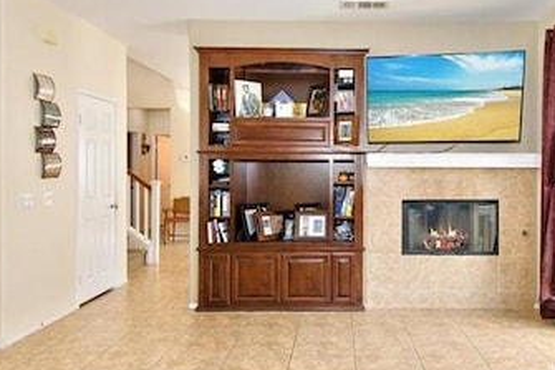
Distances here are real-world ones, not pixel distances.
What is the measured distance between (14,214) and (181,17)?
2.34 m

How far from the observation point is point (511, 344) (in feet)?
13.2

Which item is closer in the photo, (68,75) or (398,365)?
(398,365)

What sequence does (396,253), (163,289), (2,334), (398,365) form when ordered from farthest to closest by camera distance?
(163,289) → (396,253) → (2,334) → (398,365)

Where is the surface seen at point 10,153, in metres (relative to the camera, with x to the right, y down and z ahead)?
(-2.07, -0.25, 4.53)

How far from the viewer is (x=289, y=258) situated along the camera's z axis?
17.2ft

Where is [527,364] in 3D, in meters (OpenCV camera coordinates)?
(1.79, 1.28, 3.61)

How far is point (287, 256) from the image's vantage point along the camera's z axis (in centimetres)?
523

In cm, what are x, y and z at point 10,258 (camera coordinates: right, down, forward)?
(-206, 57, 451)

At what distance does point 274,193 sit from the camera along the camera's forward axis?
5.68 meters

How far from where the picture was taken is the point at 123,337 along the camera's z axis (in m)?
4.62

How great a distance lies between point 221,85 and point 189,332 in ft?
7.80

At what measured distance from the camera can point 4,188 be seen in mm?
4459

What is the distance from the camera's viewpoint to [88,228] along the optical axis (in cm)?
591

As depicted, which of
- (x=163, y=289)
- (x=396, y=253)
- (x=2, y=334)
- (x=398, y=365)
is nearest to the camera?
(x=398, y=365)

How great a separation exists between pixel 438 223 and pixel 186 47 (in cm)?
380

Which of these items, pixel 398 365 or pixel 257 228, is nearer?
pixel 398 365

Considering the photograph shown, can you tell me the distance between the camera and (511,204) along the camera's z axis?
504 centimetres

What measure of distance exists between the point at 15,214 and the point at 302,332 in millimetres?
2505

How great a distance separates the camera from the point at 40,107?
4.95 m

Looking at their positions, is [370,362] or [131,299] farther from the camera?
[131,299]

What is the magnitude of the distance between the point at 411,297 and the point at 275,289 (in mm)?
1352

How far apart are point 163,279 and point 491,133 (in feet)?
14.4
